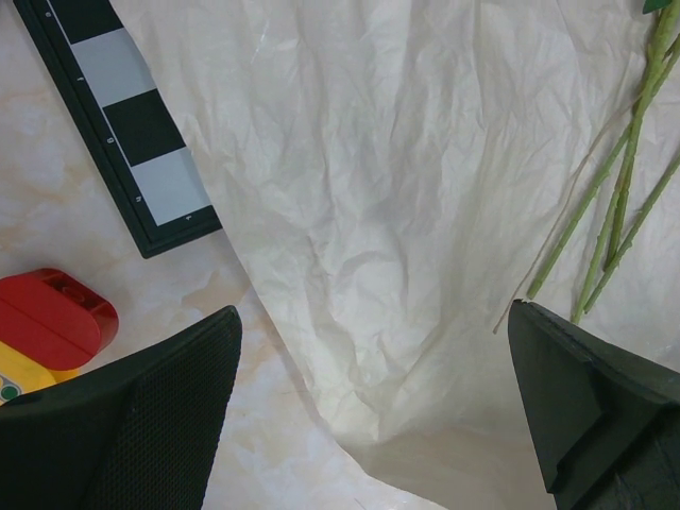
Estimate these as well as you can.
So how far away from us is point (614, 294) in this picture, in cm? Answer in JSON. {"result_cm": 34.6}
Now determine: point (175, 40) or point (575, 213), which is farther from the camera? Answer in JSON. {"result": "point (575, 213)"}
how far point (575, 213) from point (47, 39)
Measure in cm. Answer in JSON. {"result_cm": 35.5}
At what distance from the camera does point (47, 39) appear, in cm? Answer in JSON. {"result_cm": 26.0}
Compute the depth of point (487, 167) in camera coordinates. Measure in cm. Answer in JSON. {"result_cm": 32.2}
how far is point (614, 294) from point (175, 40) in real life
Measure in cm. Answer in JSON. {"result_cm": 35.4}
Could you estimate how far point (223, 35) is from the camera, in cm? Answer in JSON. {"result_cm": 26.9}
